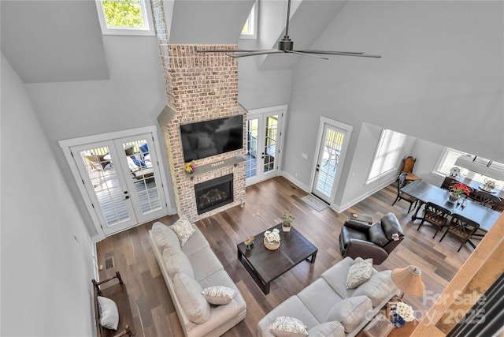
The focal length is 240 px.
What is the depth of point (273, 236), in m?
4.408
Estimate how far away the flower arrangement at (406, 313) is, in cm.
310.5
